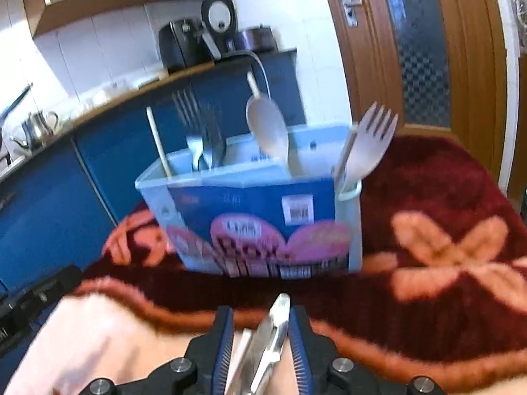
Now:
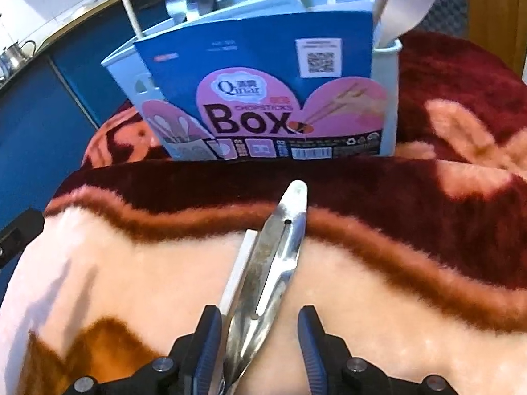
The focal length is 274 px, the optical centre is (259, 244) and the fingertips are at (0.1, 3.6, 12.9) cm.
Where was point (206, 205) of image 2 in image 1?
[215, 310]
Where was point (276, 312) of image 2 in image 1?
[265, 389]
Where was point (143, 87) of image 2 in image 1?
[167, 212]
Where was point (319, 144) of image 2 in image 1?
[300, 267]
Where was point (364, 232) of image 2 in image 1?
[331, 332]
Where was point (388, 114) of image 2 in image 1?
[352, 241]
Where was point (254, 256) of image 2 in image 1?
[250, 350]
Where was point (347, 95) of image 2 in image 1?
[318, 234]
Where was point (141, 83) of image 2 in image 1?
[167, 209]
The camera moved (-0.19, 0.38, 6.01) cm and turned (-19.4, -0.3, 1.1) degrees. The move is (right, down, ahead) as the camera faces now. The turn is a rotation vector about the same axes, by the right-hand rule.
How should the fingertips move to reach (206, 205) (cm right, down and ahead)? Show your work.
In image 1: (215, 310)
Lens distortion: too large to triangulate
Depth ≈ 17.6 cm
Right of the camera = (x − centre x) × depth / focal length = (206 − 259) × 17.6 / 274 = -3.4 cm
Down from the camera = (y − centre y) × depth / focal length = (205 − 244) × 17.6 / 274 = -2.5 cm
Offset = (right, down, depth) − fingertips = (-3.4, -2.5, 17.6) − (0.1, 3.6, 12.9) = (-3.5, -6.1, 4.7) cm
Between the fingers? no
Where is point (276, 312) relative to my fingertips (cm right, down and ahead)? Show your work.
In image 1: (265, 389)
Lens distortion: too large to triangulate
Depth ≈ 12.7 cm
Right of the camera = (x − centre x) × depth / focal length = (276 − 259) × 12.7 / 274 = 0.8 cm
Down from the camera = (y − centre y) × depth / focal length = (312 − 244) × 12.7 / 274 = 3.2 cm
Offset = (right, down, depth) − fingertips = (0.8, 3.2, 12.7) − (0.1, 3.6, 12.9) = (0.7, -0.4, -0.2) cm
Between the fingers? yes
